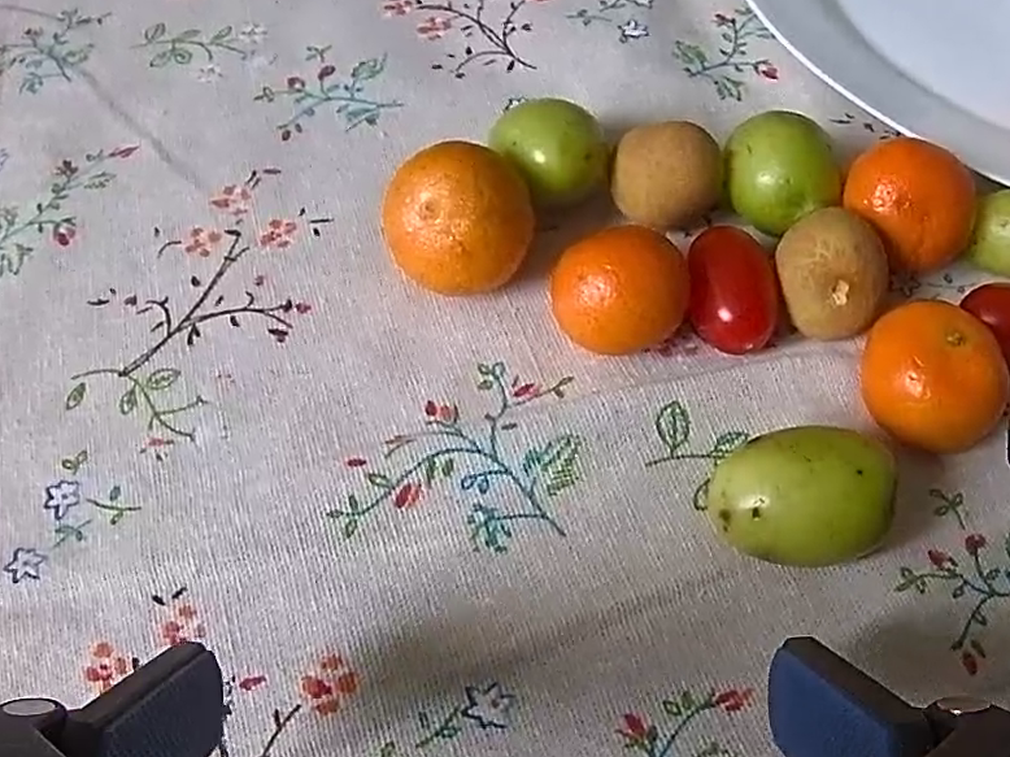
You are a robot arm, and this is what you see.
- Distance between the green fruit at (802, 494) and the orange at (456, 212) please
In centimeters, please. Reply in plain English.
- The segment joining the green fruit at (802, 494) and the orange at (456, 212) has a length of 9.4 cm.
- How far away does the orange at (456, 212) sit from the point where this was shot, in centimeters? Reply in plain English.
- The z-distance from the camera to the orange at (456, 212) is 20.6 cm.
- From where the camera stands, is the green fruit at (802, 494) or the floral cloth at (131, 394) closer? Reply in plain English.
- Of the green fruit at (802, 494) and the floral cloth at (131, 394), the camera is closer to the green fruit.
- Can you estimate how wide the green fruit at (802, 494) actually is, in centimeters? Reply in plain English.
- To grasp the green fruit at (802, 494), the gripper must open about 2.6 cm.
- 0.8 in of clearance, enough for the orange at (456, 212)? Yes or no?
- No
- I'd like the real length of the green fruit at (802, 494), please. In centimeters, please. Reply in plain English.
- The length of the green fruit at (802, 494) is about 3.6 cm.
